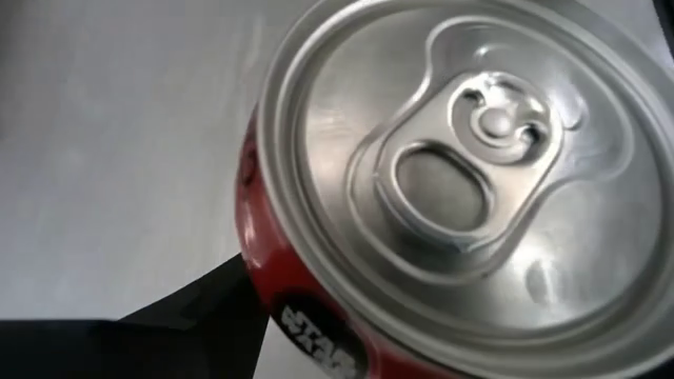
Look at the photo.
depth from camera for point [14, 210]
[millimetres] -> 169 millimetres
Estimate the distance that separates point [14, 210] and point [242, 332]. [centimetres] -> 17.1 centimetres
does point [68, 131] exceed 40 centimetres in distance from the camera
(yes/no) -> No
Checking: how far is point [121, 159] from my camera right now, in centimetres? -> 17.8 centimetres
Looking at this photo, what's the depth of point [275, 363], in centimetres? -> 14.2 centimetres
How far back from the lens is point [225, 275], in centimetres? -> 7.8 centimetres
